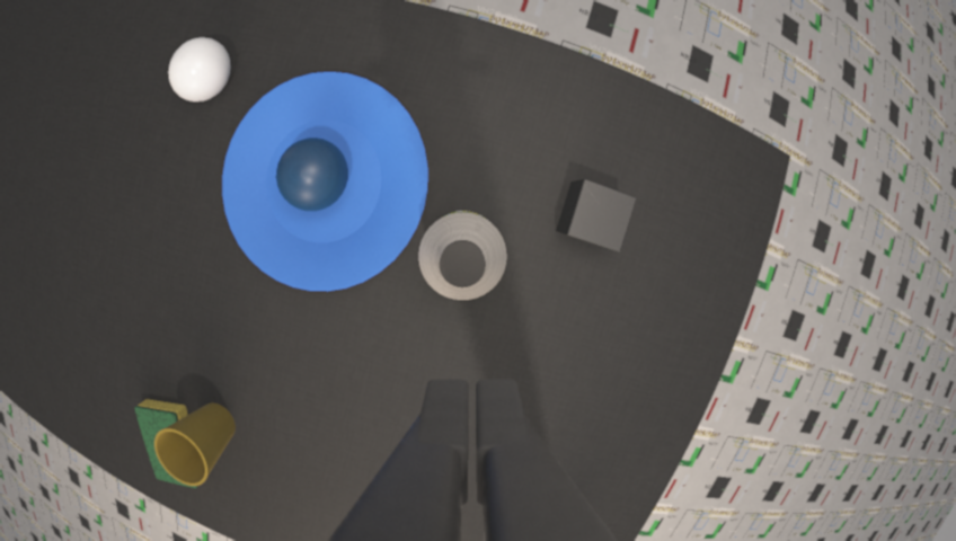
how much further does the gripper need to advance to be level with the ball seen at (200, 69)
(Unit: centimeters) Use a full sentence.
Moving straight along its axis, the tool tip reaches the level of the ball seen at (200, 69) after 25.3 centimeters.
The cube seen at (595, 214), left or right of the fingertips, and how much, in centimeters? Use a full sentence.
The left-right offset of the cube seen at (595, 214) with respect to the end effector is 10.6 centimeters right.
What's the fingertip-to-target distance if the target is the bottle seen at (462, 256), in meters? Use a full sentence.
The gap from the gripper tips to the bottle seen at (462, 256) is around 0.179 meters.
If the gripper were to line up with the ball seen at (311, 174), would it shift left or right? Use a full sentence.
Relative to my fingers, the ball seen at (311, 174) is on my left.
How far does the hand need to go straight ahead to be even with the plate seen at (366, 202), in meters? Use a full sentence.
The forward distance from the fingertips along the tool axis to the plate seen at (366, 202) is 0.311 meters.
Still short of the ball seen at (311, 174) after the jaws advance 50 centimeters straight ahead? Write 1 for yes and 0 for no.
0
